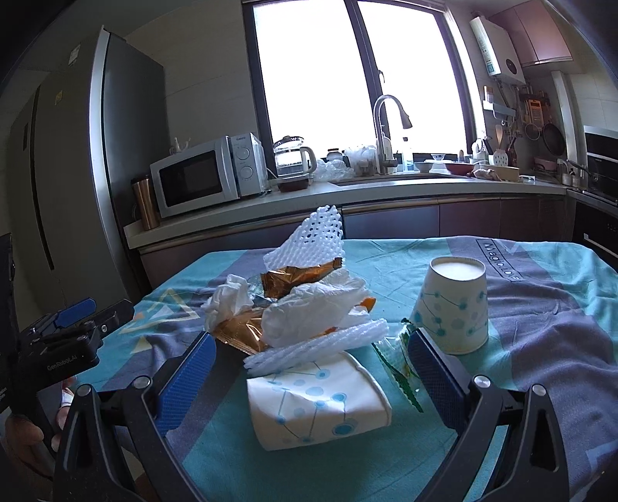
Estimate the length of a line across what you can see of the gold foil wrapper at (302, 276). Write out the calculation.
Real size ≈ 9.2 cm
Endpoints: (263, 288), (341, 266)
Size in the image = √((341 − 263)² + (288 − 266)²) = 81 px
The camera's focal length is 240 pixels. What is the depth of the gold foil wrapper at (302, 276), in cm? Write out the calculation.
Distance from the camera = focal length × real size ÷ size in the image = 240 × 9.2 ÷ 81 = 27.3 cm
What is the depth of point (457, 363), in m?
0.07
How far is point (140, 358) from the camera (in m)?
0.23
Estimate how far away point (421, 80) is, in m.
1.06
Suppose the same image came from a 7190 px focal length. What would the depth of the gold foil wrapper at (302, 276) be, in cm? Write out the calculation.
Distance from the camera = focal length × real size ÷ size in the image = 7190 × 9.2 ÷ 81 = 816.6 cm
